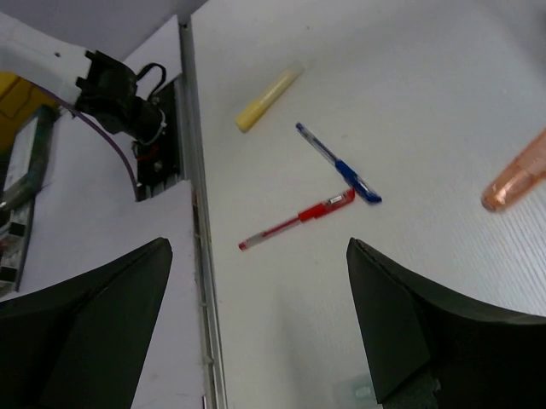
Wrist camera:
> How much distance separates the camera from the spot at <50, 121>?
approx. 869 millimetres
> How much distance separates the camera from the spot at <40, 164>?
approx. 795 millimetres
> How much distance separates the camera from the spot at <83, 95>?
approx. 438 millimetres
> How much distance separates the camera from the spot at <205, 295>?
approx. 408 millimetres
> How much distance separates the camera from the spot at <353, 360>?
approx. 292 millimetres
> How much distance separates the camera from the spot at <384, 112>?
approx. 356 millimetres
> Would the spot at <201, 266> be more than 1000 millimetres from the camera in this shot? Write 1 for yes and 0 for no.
0
